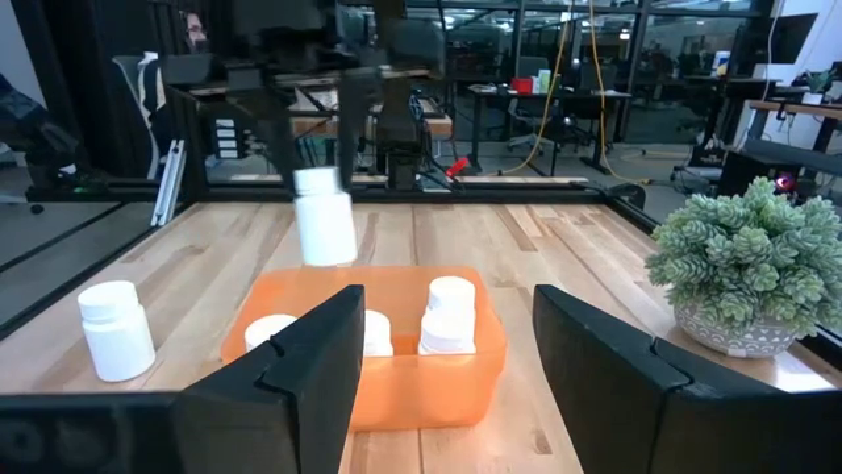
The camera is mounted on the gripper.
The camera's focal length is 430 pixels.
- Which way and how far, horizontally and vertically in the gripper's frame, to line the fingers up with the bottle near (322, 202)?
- 7.6 cm to the left, 2.7 cm down
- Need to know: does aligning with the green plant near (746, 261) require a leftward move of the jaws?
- No
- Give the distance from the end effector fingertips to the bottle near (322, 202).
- 20.7 cm
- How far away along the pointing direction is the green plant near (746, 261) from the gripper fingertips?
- 20.2 cm
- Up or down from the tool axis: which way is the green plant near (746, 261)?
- Down
